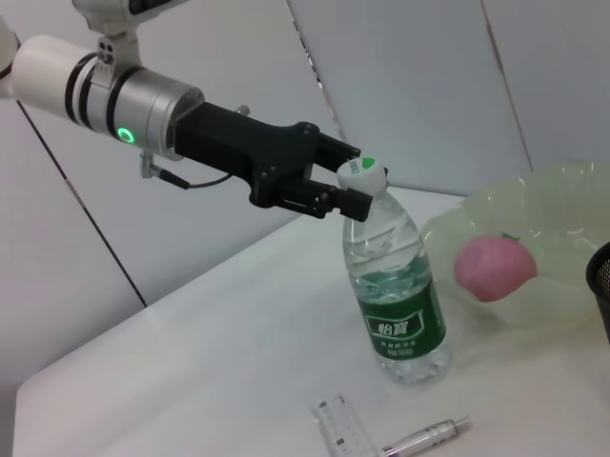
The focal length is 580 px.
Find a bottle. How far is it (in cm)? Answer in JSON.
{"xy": [386, 259], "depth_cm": 39.5}
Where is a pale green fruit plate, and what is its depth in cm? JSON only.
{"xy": [554, 208], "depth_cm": 55.8}
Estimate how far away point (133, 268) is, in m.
0.87
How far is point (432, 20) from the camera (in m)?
0.63
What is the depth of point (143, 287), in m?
0.88
